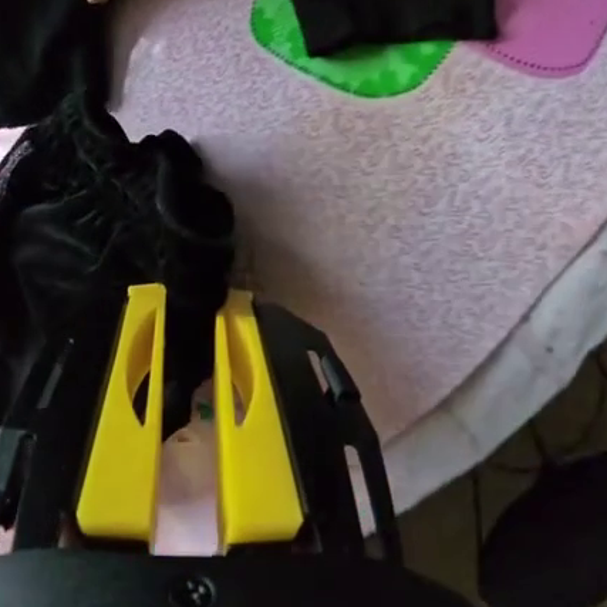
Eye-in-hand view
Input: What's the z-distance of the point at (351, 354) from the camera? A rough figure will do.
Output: Around 27 centimetres
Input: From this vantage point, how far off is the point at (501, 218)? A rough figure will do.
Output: Around 23 centimetres
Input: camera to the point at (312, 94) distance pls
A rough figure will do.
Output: Around 24 centimetres
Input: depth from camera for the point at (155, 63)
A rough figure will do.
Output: Around 27 centimetres
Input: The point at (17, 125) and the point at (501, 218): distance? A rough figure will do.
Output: Around 40 centimetres
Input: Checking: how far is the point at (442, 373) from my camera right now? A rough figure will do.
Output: Around 26 centimetres
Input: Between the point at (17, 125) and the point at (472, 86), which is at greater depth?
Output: The point at (17, 125)
